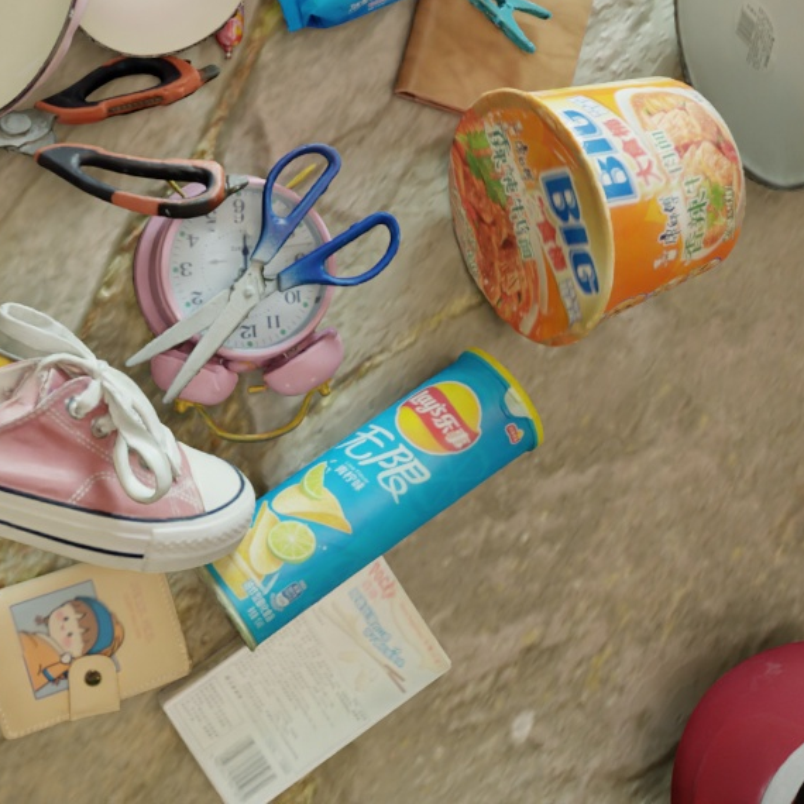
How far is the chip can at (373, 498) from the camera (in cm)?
75.0
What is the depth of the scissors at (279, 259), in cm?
71.0
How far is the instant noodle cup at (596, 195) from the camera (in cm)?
75.0
